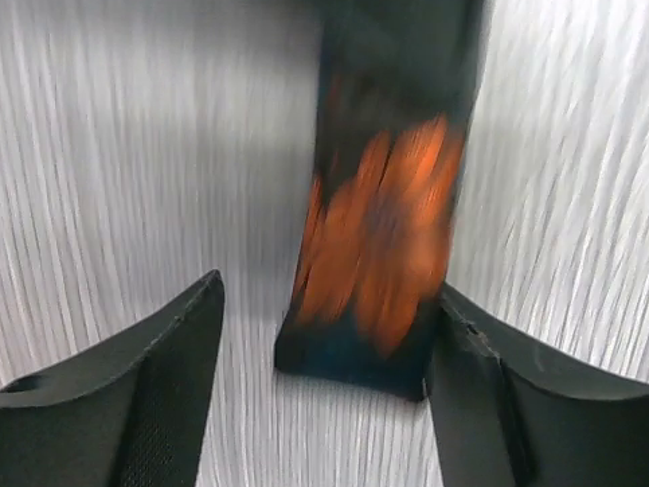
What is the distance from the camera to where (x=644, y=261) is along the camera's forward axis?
0.14 metres

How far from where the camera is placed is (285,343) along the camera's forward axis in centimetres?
13.0

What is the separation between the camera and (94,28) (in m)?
0.14

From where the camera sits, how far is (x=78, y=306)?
0.567ft

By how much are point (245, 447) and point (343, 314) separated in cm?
9.0

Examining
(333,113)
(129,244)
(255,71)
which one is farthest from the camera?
(129,244)

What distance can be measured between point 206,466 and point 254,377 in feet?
0.15

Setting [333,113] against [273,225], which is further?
[273,225]

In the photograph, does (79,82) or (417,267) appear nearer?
(417,267)

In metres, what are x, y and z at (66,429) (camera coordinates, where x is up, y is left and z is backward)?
(-0.021, 0.030, -0.062)

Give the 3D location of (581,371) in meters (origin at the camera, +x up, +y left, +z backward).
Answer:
(-0.020, -0.039, -0.080)

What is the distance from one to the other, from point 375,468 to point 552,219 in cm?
10.4

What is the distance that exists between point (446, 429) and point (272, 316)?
6.6 centimetres

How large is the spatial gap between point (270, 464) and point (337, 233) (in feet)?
0.36

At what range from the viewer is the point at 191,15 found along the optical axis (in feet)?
0.43

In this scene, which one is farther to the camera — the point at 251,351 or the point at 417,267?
the point at 251,351

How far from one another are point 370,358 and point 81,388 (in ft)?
0.22

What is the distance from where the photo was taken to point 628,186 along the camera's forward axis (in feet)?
0.44

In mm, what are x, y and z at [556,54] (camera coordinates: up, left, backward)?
(45, -56, -123)

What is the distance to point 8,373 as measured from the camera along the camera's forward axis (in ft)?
0.62

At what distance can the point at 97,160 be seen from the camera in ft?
0.50

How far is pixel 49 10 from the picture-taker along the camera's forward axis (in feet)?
0.45

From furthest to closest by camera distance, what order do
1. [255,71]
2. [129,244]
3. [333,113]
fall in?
1. [129,244]
2. [255,71]
3. [333,113]
